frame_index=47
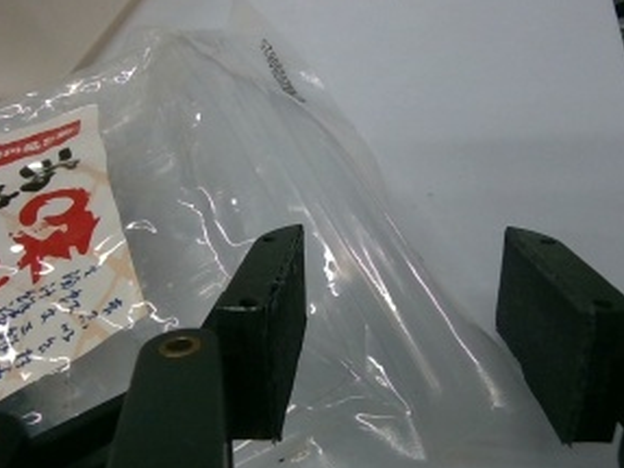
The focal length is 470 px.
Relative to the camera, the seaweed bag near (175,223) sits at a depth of 165mm.
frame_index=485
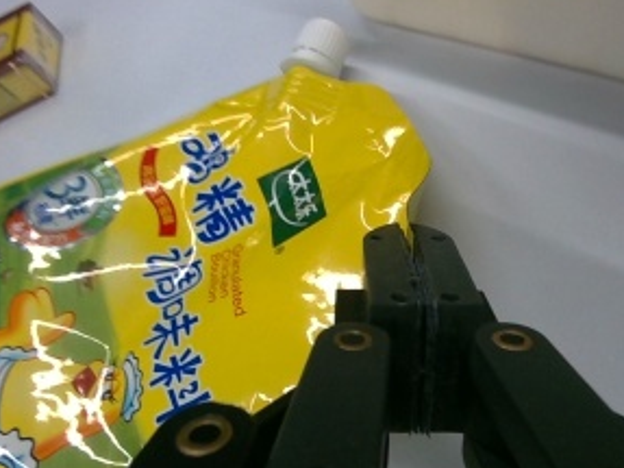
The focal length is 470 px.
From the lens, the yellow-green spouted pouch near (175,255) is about 162mm away.
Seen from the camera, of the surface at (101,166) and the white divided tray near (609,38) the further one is the surface at (101,166).
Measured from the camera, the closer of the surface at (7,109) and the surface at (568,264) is the surface at (568,264).
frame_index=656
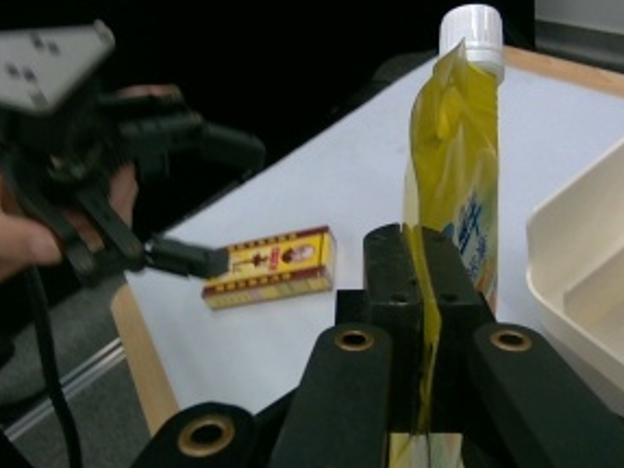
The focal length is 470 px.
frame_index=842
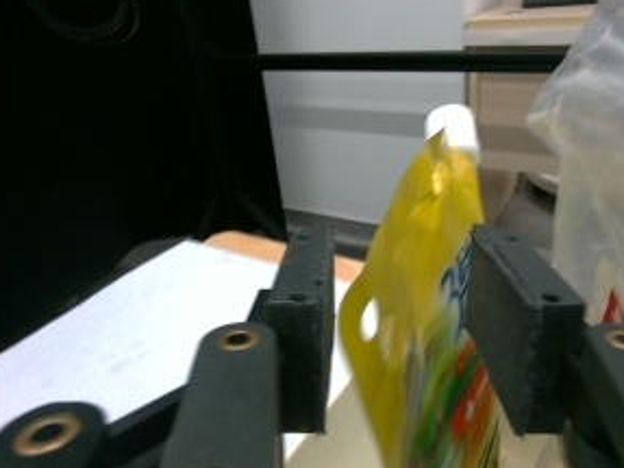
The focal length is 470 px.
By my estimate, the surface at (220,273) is 513mm from the camera.
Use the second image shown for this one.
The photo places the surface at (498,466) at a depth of 63mm.
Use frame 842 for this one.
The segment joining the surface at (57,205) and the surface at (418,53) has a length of 1047mm.
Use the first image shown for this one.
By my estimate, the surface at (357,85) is 173mm from the camera.
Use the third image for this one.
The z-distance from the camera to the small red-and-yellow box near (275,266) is 427mm.
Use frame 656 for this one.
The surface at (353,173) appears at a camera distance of 518mm.
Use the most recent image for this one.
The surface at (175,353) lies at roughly 412mm from the camera.
